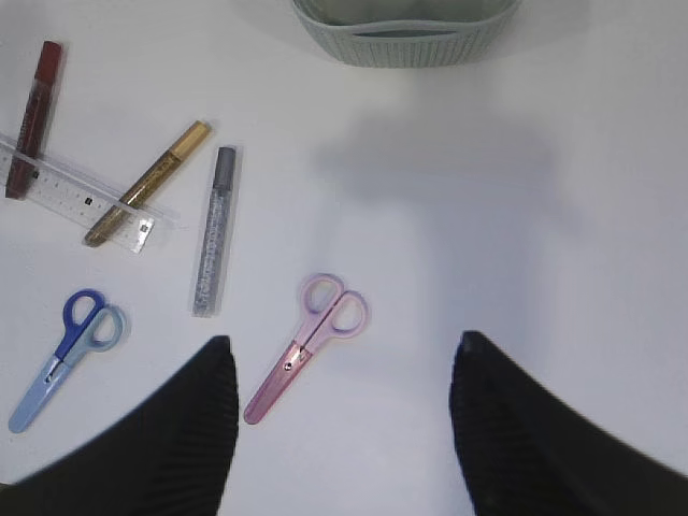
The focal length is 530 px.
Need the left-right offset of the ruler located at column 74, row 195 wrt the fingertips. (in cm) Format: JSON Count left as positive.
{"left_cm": 20.0}
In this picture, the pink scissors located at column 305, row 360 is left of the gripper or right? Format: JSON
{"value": "left"}
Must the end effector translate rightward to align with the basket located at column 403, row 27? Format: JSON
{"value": true}
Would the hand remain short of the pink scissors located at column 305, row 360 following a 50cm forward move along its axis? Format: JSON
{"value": false}
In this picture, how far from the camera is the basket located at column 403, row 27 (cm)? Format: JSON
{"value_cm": 31.7}
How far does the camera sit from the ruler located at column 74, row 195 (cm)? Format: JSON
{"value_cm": 41.0}
